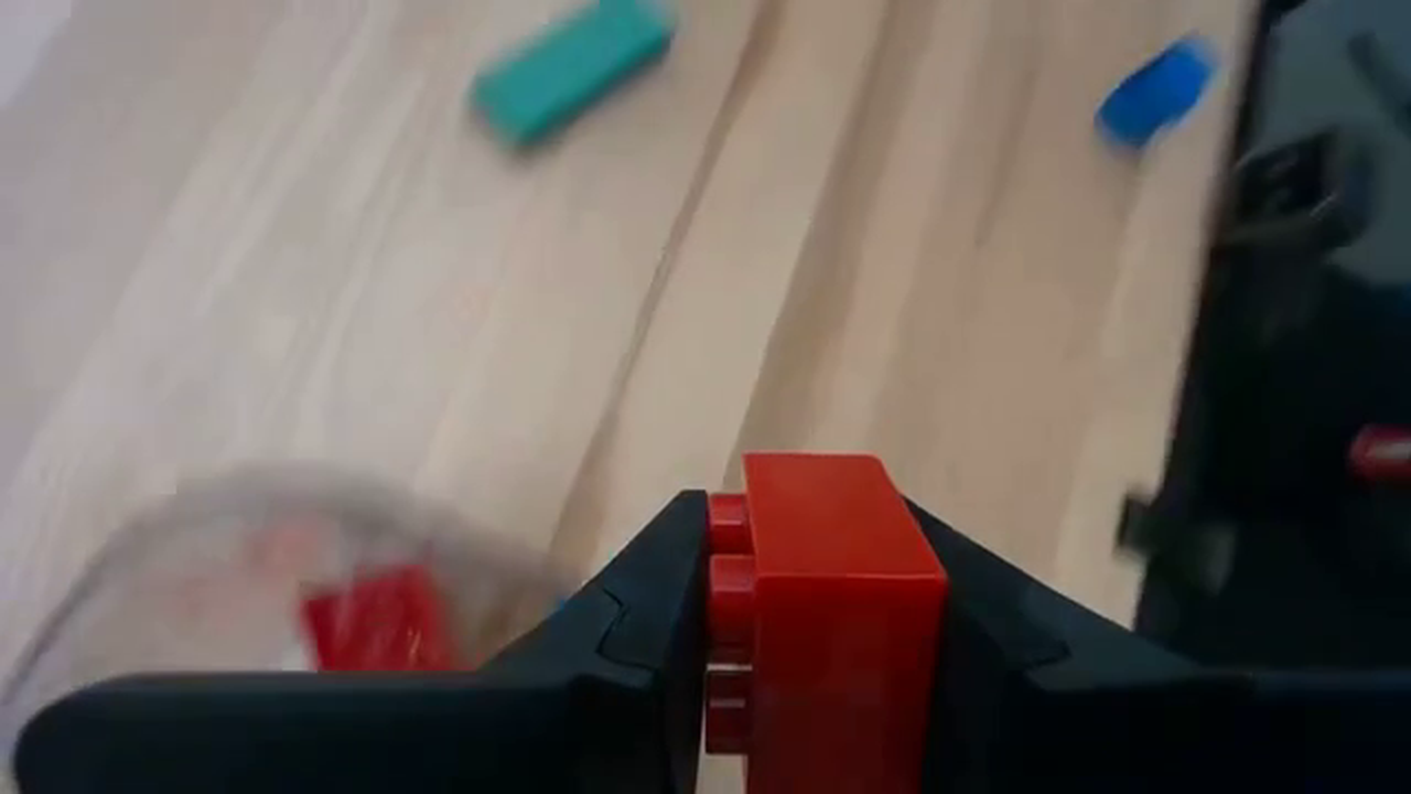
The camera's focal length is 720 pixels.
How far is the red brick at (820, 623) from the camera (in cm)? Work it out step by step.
Physical size: about 2.4 cm
Edges: (708, 621), (939, 626)
Size in the image = sqrt((939 - 708)^2 + (626 - 621)^2) = 231 px
Distance from the camera = focal length * physical size / size in the image = 720 * 2.4 / 231 = 7.5 cm
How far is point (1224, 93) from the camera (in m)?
0.351
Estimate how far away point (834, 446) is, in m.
0.262
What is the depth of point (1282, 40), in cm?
36.7
